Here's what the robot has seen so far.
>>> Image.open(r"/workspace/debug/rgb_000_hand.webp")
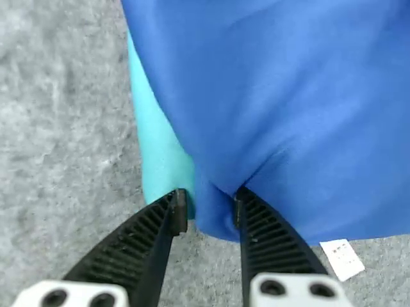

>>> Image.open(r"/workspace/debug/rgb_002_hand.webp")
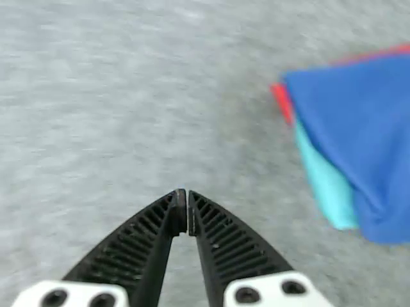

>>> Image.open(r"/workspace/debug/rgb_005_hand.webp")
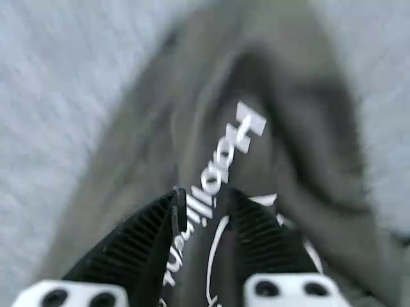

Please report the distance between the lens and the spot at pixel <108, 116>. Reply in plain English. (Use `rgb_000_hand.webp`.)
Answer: The depth at the spot at pixel <108, 116> is 147 millimetres.
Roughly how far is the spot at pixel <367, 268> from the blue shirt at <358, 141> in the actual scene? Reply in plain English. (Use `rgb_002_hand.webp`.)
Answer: The distance separating the spot at pixel <367, 268> and the blue shirt at <358, 141> is roughly 132 millimetres.
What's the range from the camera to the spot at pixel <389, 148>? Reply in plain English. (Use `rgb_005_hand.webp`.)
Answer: Measured from the camera, the spot at pixel <389, 148> is 180 millimetres away.
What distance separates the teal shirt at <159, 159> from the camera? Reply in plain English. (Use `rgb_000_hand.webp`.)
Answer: The camera's distance to the teal shirt at <159, 159> comes out to 145 millimetres.
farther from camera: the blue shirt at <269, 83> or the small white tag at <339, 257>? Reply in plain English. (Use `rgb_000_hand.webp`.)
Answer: Between the blue shirt at <269, 83> and the small white tag at <339, 257>, the object deeper in the scene is the small white tag.
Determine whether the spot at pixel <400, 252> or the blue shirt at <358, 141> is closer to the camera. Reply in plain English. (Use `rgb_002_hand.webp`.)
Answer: In the depth comparison of the spot at pixel <400, 252> and the blue shirt at <358, 141>, the closer one is the blue shirt at <358, 141>.
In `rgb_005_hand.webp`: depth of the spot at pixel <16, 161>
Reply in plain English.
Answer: Relative to the camera, the spot at pixel <16, 161> sits at a depth of 151 millimetres.
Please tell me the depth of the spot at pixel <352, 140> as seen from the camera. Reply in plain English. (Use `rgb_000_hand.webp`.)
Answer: The spot at pixel <352, 140> is at a depth of 172 millimetres.
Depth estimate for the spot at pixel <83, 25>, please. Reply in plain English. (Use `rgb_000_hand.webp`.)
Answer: The estimated depth of the spot at pixel <83, 25> from the camera is 145 millimetres.
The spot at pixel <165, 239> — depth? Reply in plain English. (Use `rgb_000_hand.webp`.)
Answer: Measured from the camera, the spot at pixel <165, 239> is 111 millimetres away.
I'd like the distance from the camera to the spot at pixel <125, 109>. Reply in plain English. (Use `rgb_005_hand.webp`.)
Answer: The spot at pixel <125, 109> appears at a camera distance of 153 millimetres.
